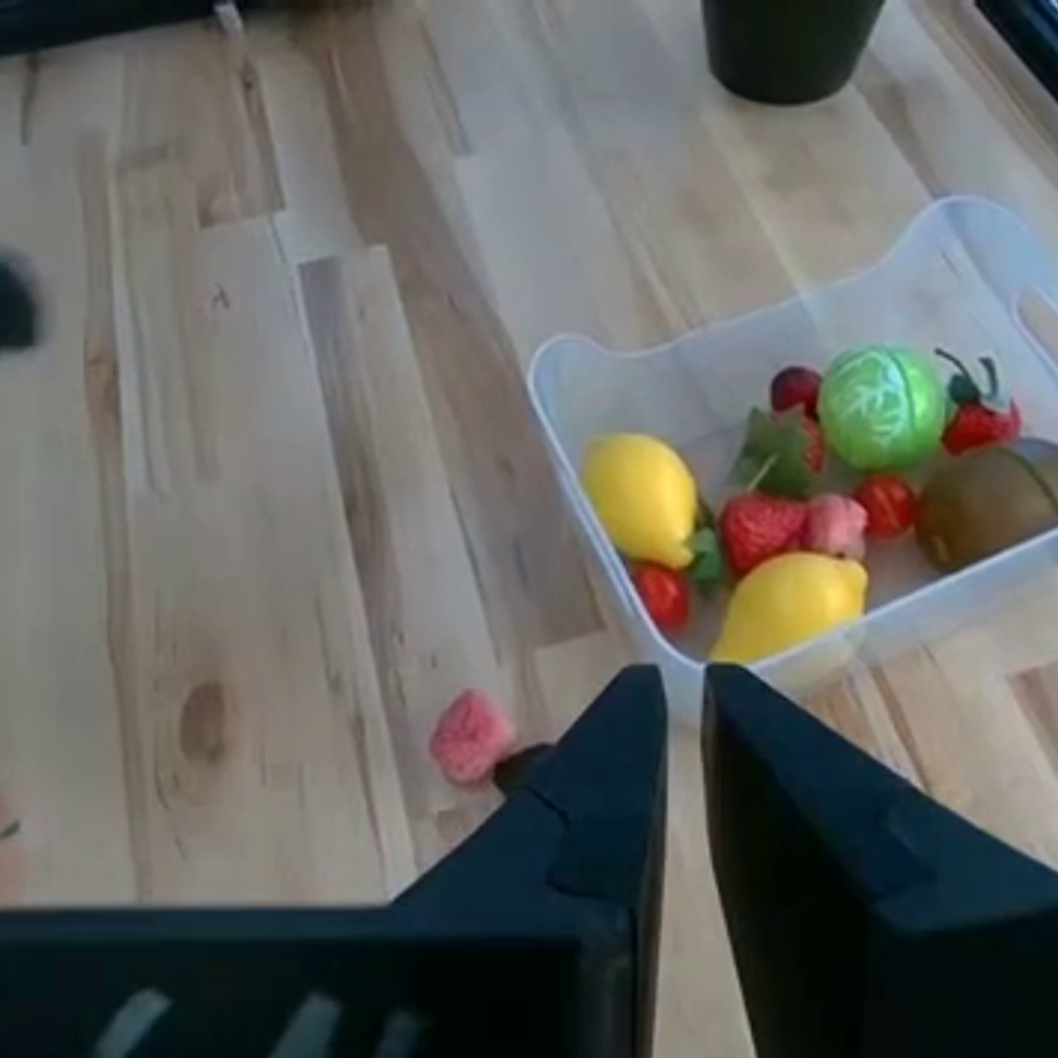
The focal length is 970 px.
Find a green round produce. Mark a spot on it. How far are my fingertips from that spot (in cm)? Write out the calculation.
Where the fingertips would meet: at (693, 704), depth ≈ 10.9 cm
Green round produce: at (883, 391), depth ≈ 36.2 cm
Ahead = object depth - fingertip depth = 36.2 - 10.9 = 25.3 cm
Right of the fingertips ≈ 9.6 cm
Down from the fingertips ≈ -7.4 cm
Total distance = sqrt(ahead^2 + right^2 + down^2) = sqrt(25.3^2 + 9.6^2 + (-7.4)^2) = 28.1 cm
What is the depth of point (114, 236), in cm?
48.6
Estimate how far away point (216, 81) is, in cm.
54.8
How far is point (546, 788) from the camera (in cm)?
7.4
